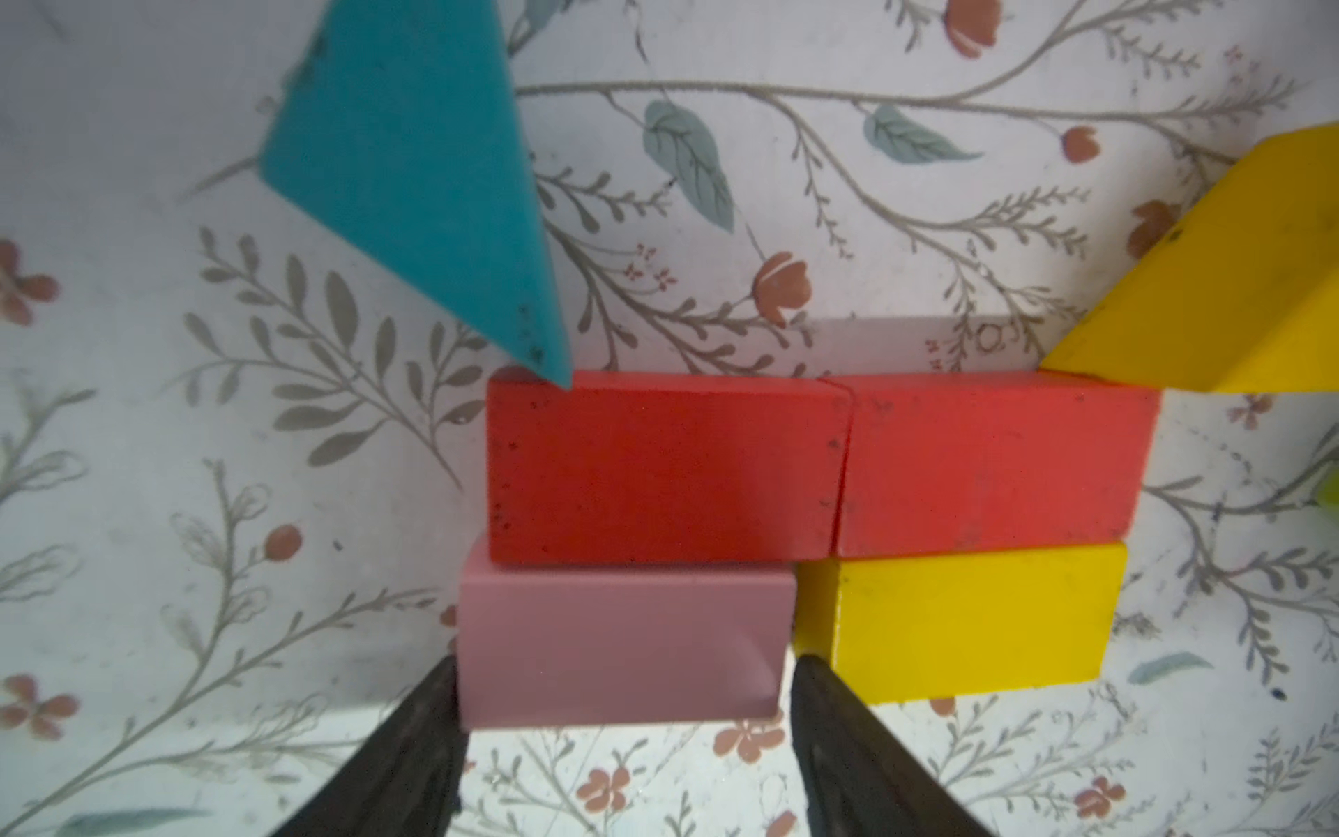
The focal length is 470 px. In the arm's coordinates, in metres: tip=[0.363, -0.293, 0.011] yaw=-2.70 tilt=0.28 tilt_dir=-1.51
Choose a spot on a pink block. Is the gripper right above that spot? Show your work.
Pink block: at (622, 644)
Spot straight below the gripper: (638, 680)
Gap right in the picture ≈ -0.003 m
Gap up in the picture ≈ 0.016 m
Picture right, in the arm's axes = (cos(yaw), sin(yaw)) = (cos(-2.70), sin(-2.70)) = (-0.904, -0.427)
Picture up, in the arm's axes = (-sin(yaw), cos(yaw)) = (0.427, -0.904)
Move = gap right · picture right + gap up · picture up = -0.003 · (-0.904, -0.427) + 0.016 · (0.427, -0.904) = (0.010, -0.013) m
New position = tip + move = (0.363, -0.293) + (0.010, -0.013) = (0.373, -0.306) m
Distance to move = √(0.010² + (-0.013)²) = 0.016 m
Lined up (within 0.02 m)? 0.016 < 0.02, so yes
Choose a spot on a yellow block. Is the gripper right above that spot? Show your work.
Yellow block: at (963, 623)
Spot straight below the gripper: (638, 680)
Gap right in the picture ≈ 0.065 m
Gap up in the picture ≈ 0.011 m
Picture right, in the arm's axes = (cos(yaw), sin(yaw)) = (cos(-2.70), sin(-2.70)) = (-0.904, -0.427)
Picture up, in the arm's axes = (-sin(yaw), cos(yaw)) = (0.427, -0.904)
Move = gap right · picture right + gap up · picture up = 0.065 · (-0.904, -0.427) + 0.011 · (0.427, -0.904) = (-0.054, -0.038) m
New position = tip + move = (0.363, -0.293) + (-0.054, -0.038) = (0.309, -0.331) m
Distance to move = √((-0.054)² + (-0.038)²) = 0.066 m
Lined up (within 0.02 m)? 0.066 ≥ 0.02, so no
